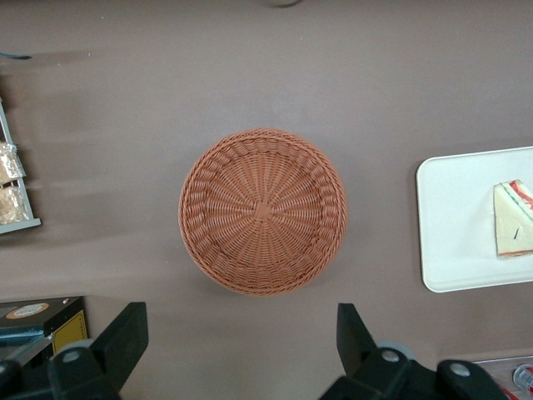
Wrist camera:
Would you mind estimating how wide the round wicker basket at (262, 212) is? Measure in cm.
29.1
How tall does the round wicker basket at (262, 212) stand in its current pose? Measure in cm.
5.9
